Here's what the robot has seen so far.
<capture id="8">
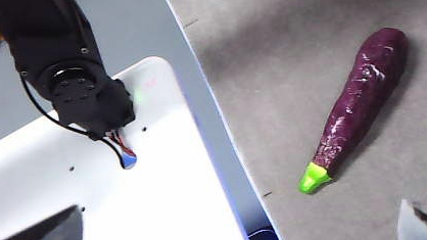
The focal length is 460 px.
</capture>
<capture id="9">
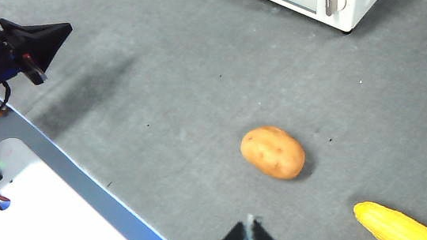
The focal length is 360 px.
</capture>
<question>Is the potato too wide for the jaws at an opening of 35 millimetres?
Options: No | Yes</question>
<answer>Yes</answer>
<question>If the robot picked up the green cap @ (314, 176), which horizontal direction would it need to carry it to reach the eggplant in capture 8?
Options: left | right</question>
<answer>right</answer>
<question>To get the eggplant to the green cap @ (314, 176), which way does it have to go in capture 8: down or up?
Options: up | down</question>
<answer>down</answer>
